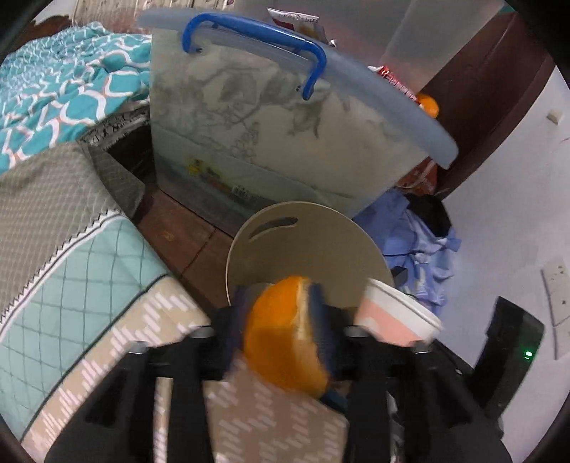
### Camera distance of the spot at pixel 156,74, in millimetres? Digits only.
218

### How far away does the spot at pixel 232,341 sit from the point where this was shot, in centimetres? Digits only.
8.2

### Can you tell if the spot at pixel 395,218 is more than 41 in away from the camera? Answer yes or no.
no

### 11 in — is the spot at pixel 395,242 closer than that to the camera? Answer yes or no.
no

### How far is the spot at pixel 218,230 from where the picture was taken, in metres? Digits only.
0.456

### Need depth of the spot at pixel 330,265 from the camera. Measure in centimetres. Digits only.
34.0

